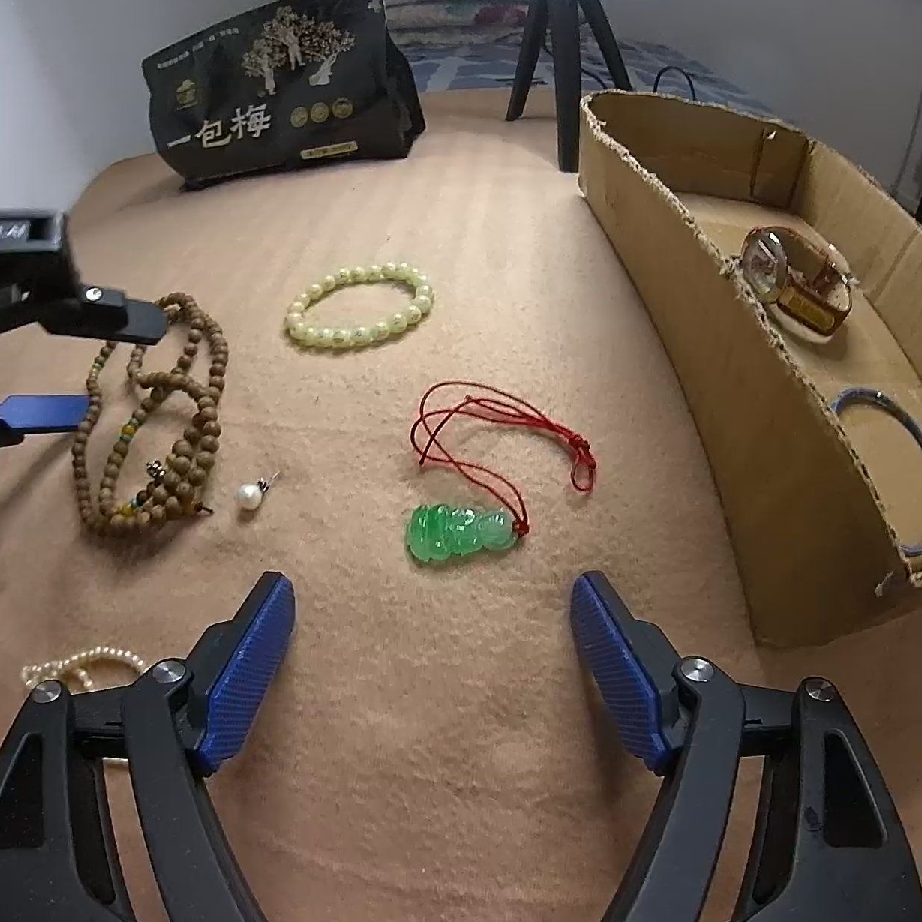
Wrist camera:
Which horizontal direction does the wristwatch take toward the green pendant in this image, right or left? Return JSON.
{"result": "left"}
As the image shows it, is the pearl earring left or right of the green pendant? Return JSON.
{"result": "left"}
Starting at the green pendant in the picture, would you move down or up to reach the cardboard box near (706,333)? Return JSON.
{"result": "up"}
Where the cardboard box near (706,333) is the reference, is the pearl earring right or left of it in the photo? Return JSON.
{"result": "left"}
